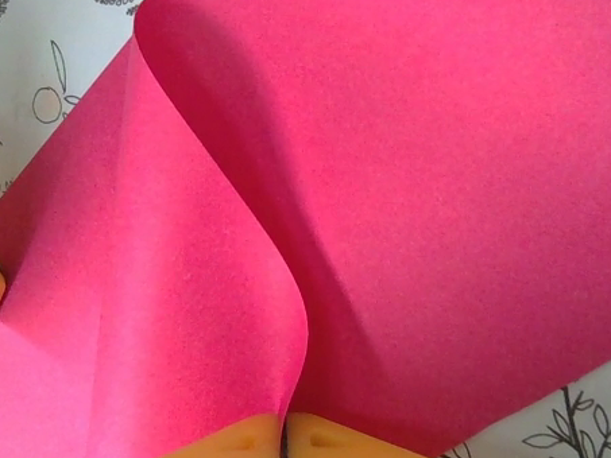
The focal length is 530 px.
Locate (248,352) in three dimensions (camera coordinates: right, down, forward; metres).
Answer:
(-0.010, 0.022, 0.094)

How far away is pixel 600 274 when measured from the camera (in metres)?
0.076

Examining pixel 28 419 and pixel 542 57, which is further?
pixel 28 419

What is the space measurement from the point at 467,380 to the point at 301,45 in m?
0.061

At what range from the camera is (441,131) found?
83mm

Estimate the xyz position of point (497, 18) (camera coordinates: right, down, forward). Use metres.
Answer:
(0.028, -0.031, 0.080)

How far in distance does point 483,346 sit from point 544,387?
10 mm

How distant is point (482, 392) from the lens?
8.2cm

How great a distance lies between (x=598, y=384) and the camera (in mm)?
78

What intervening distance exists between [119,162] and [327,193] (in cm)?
4.4

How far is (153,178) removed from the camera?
0.327ft

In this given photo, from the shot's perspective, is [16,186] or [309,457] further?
[16,186]

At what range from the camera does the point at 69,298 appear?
0.111 metres

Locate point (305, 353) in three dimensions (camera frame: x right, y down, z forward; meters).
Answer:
(0.000, 0.021, 0.091)

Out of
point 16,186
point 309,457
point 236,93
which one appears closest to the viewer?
point 309,457

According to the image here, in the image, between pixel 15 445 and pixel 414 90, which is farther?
pixel 15 445

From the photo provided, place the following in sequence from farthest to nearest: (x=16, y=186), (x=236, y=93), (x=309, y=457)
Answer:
(x=16, y=186) → (x=236, y=93) → (x=309, y=457)

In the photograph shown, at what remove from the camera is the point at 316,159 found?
9.0 centimetres

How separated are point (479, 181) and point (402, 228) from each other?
0.045 feet

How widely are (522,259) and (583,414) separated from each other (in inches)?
0.95

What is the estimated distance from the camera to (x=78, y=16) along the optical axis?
0.355 ft

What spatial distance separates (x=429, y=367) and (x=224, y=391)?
1.47 inches

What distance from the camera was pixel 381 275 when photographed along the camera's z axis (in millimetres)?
87
